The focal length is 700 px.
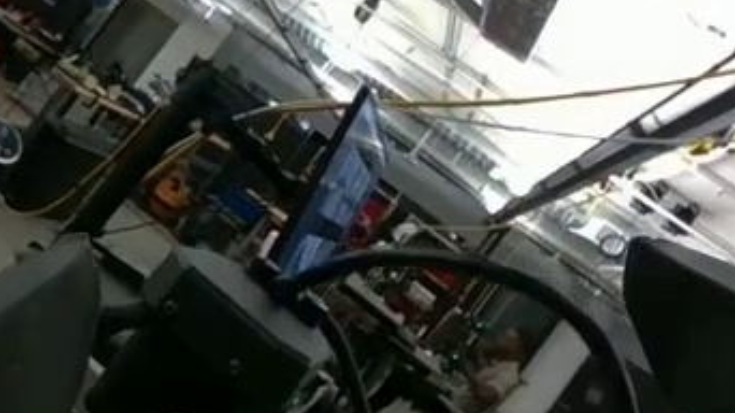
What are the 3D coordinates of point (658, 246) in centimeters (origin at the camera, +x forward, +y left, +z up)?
(10.5, -4.2, -0.5)

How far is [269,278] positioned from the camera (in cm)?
26.2

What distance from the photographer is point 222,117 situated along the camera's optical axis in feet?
3.754

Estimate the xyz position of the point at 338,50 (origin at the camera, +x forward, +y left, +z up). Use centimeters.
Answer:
(505.9, 21.9, 115.0)

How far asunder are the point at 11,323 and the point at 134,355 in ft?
0.462

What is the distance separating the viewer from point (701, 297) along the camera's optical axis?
0.311 feet

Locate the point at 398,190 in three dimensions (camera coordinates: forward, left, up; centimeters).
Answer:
(526.0, -22.1, 12.9)

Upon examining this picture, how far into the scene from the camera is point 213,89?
1.124m

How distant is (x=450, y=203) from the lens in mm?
5244

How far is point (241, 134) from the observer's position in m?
1.198

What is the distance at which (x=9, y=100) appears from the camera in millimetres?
4137

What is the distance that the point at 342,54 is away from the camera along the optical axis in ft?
16.628

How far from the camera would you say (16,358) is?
0.079m
